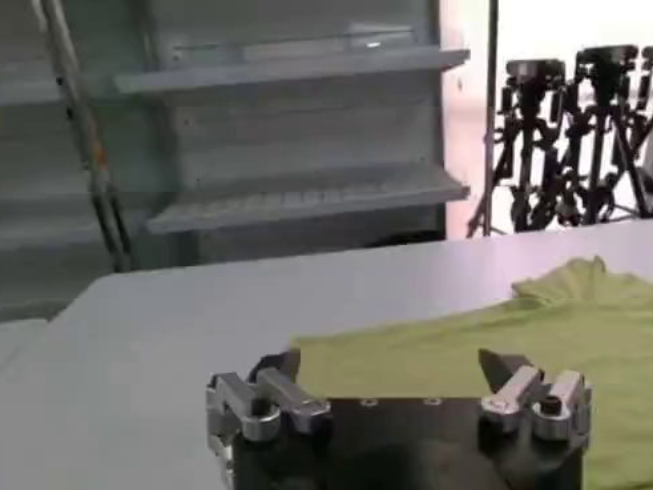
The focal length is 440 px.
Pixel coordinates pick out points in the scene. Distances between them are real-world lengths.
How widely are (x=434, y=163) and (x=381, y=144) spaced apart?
0.20 m

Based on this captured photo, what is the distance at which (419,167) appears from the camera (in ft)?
4.86

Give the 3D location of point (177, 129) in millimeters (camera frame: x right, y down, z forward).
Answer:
(-484, -378, 1494)

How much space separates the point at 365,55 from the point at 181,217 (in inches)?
25.70

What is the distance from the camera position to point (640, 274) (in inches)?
21.58

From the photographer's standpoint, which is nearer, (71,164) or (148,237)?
(148,237)

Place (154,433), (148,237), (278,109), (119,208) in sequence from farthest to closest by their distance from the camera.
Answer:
1. (278,109)
2. (148,237)
3. (119,208)
4. (154,433)

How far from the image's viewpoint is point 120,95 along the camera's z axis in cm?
119.5

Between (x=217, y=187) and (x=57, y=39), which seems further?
(x=217, y=187)

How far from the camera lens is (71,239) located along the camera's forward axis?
121.2cm

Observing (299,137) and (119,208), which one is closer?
(119,208)

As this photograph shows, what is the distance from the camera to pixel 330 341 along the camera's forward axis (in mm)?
488

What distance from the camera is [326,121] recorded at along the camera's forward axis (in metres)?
1.50

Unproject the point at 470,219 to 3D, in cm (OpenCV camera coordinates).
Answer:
(55.7, -10.0, 165.5)

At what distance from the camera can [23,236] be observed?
4.025 ft

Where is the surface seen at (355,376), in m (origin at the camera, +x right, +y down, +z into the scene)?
(0.030, 0.128, 0.426)

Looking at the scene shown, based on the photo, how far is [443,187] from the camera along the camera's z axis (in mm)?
1249

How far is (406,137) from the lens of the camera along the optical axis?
151.9 centimetres

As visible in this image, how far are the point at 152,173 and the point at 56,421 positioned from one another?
1034 mm

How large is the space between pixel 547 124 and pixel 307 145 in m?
0.78

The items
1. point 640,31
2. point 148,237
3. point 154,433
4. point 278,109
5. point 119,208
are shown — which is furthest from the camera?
point 640,31

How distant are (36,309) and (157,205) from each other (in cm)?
67.4

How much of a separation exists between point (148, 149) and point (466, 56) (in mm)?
945
